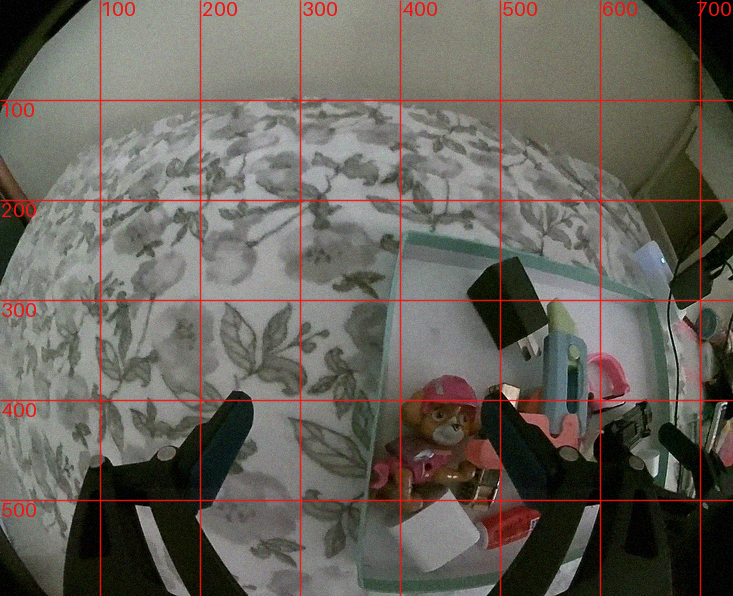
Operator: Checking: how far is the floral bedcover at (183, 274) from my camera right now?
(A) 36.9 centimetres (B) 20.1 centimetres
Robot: B
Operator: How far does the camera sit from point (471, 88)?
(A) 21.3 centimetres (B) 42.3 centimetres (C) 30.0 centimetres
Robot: C
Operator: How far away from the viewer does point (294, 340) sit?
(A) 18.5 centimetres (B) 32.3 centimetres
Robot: A
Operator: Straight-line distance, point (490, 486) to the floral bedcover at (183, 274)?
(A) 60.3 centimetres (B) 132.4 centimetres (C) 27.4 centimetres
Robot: C
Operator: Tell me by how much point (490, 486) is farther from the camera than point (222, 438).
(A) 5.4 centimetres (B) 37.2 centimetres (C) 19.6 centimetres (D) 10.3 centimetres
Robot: A
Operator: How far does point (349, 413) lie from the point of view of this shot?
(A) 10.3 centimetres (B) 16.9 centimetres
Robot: B
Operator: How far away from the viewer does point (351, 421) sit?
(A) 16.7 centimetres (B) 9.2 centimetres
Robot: A
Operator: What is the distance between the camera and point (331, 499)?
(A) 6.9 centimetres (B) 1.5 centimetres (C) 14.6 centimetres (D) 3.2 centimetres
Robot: C
